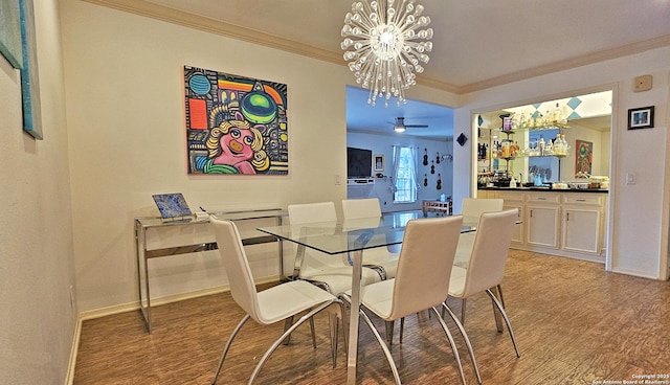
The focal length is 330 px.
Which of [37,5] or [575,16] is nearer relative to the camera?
[37,5]

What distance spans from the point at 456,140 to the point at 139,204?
4389mm

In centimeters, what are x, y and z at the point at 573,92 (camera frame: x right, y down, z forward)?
(282, -119, 394)

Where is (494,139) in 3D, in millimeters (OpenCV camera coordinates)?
(2710, -898, 5633)

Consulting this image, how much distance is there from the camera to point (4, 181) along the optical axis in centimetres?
84

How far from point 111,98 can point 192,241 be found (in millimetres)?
1285

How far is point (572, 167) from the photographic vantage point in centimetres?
546

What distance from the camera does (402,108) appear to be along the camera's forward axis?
19.9 ft

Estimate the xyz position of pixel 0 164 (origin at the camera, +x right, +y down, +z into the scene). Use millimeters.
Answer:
(-815, -68, 809)

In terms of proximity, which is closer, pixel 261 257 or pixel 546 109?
pixel 261 257

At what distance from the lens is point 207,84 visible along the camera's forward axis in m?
2.92

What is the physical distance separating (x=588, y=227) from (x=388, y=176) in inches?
226

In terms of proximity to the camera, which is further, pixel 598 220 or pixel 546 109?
pixel 546 109

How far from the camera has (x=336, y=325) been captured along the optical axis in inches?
72.6

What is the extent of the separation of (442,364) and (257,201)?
6.96ft

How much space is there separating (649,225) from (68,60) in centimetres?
544

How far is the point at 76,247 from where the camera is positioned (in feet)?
7.98

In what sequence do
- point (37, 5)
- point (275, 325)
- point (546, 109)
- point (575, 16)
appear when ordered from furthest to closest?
point (546, 109)
point (575, 16)
point (275, 325)
point (37, 5)

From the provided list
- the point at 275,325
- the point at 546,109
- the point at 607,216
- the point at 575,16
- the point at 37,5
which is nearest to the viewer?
the point at 37,5

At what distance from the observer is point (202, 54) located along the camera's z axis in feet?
9.54

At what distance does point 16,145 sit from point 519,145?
6108mm

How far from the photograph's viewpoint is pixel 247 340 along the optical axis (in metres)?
2.16

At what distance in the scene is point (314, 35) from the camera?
3.22 metres
